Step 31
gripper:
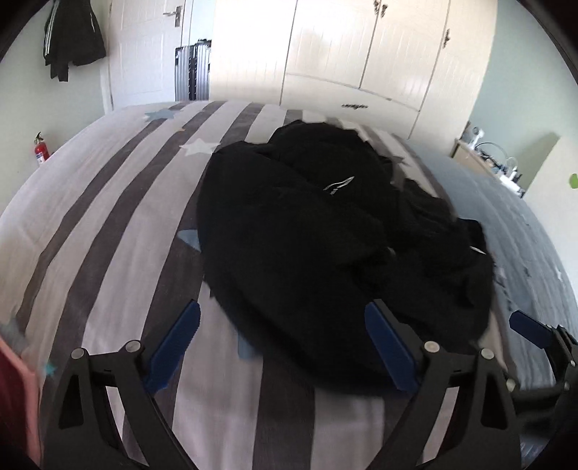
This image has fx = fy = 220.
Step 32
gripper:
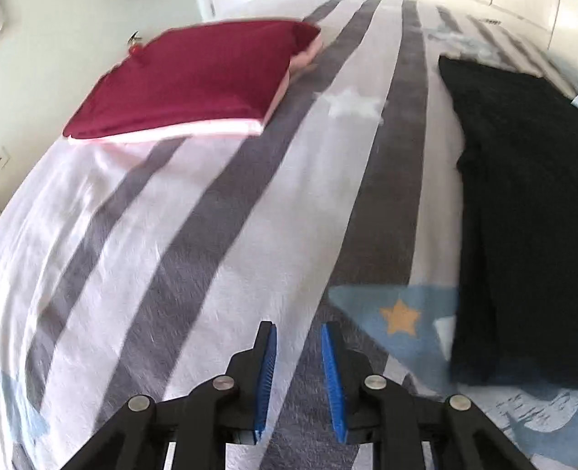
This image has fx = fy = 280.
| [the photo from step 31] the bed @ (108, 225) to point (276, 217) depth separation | 32 mm |
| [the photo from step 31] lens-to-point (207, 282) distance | 174 mm |
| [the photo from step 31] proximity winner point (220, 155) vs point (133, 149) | Point (220, 155) |
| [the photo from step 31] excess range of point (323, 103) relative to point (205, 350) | 860 mm |
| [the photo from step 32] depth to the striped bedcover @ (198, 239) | 197 mm |
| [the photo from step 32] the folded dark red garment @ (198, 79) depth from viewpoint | 262 mm |
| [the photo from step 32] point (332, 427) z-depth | 122 mm |
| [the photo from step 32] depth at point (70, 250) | 217 mm |
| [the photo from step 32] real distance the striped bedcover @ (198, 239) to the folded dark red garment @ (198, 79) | 190 mm |
